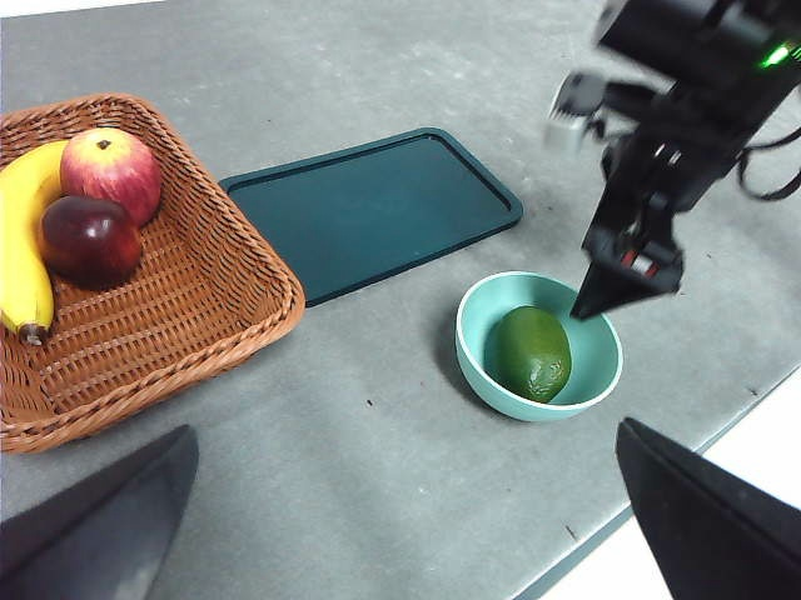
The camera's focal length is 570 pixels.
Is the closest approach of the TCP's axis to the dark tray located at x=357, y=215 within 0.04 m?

No

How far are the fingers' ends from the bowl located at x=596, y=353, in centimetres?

Approx. 33.3 cm

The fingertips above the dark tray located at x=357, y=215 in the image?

No

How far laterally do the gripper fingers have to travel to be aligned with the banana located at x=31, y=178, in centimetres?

Left 28.2 cm

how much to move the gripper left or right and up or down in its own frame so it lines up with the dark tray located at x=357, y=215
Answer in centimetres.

Left 5.0 cm, down 4.0 cm

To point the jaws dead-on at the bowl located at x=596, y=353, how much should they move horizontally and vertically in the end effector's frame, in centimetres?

Right 13.8 cm, down 11.5 cm

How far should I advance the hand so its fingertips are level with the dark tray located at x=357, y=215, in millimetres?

Approx. 418 mm

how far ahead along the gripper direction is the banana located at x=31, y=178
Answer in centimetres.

Approx. 32.4 cm

